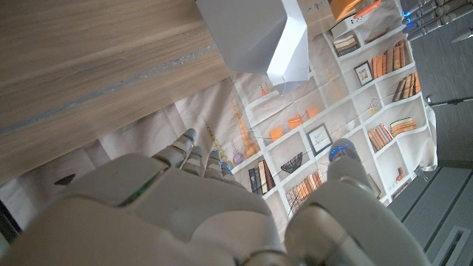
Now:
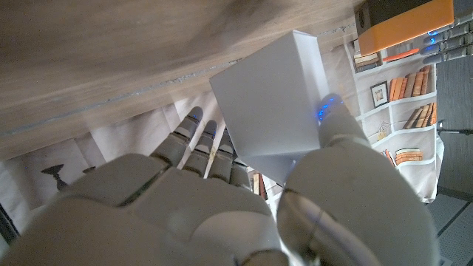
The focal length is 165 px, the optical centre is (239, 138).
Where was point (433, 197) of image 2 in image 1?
[435, 164]
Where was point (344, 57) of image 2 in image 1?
[325, 44]
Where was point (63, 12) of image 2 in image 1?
out of view
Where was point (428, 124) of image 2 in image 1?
[414, 93]
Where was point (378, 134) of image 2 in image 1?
[369, 110]
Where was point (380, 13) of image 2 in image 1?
out of view
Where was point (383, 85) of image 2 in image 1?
[366, 64]
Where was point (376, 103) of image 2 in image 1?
[362, 82]
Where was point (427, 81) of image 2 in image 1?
[404, 54]
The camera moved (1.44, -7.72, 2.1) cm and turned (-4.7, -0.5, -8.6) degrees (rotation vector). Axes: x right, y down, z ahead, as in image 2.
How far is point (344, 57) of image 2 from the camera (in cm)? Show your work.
In image 1: (325, 44)
Lens distortion: small, but non-square pixels can throw off triangulation
Depth by eye ≈ 69.6 cm
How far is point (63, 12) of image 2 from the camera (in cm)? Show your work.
In image 1: out of view, so can't triangulate
Depth by eye ≈ 7.4 cm
